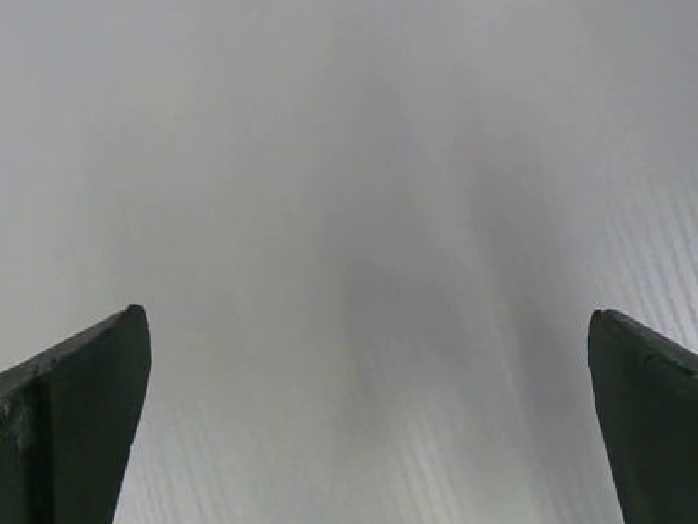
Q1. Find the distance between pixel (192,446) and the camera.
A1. 25cm

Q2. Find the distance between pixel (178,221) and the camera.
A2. 26cm

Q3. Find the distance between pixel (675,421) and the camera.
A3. 11cm

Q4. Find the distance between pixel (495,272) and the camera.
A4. 23cm

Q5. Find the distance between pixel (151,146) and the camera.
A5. 27cm

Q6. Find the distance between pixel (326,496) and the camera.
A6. 24cm

